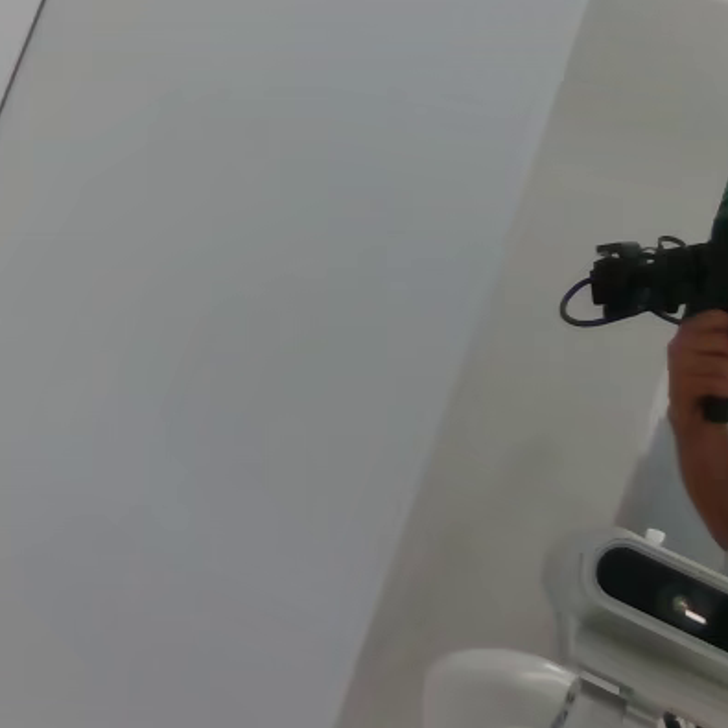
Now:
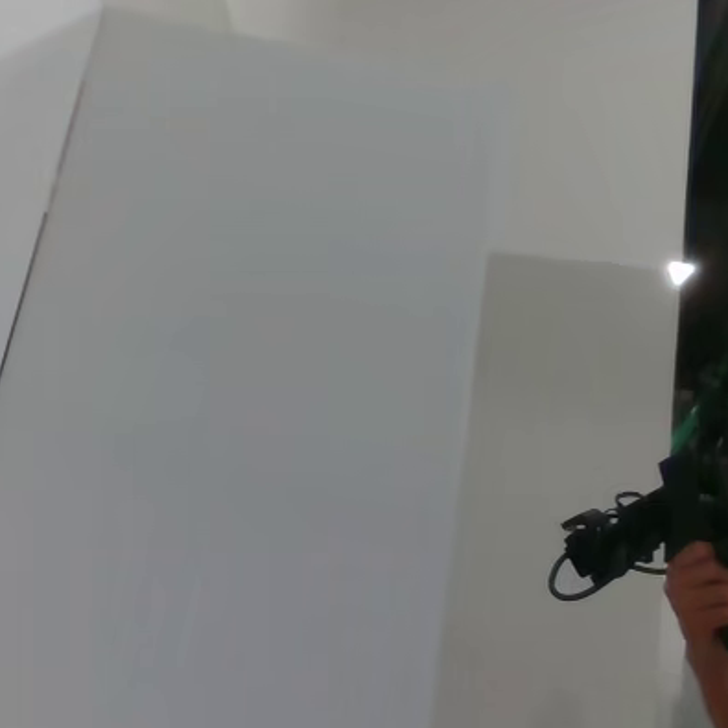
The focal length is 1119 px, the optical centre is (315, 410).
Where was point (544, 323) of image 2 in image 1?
[620, 53]
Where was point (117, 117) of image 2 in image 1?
out of view
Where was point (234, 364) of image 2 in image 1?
[302, 28]
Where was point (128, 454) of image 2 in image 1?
[173, 108]
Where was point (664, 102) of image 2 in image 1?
out of view
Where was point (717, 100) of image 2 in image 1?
out of view
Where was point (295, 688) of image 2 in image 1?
[309, 381]
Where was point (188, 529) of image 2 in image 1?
[226, 201]
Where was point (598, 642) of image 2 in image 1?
[593, 391]
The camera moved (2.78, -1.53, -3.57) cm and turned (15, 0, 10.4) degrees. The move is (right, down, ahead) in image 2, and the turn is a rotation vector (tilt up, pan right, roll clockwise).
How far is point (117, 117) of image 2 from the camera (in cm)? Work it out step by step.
Same point in image 1: out of view, so can't triangulate
Depth by eye ≈ 108.0 cm
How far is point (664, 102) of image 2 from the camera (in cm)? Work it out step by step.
Same point in image 1: out of view, so can't triangulate
Depth by eye ≈ 224.8 cm
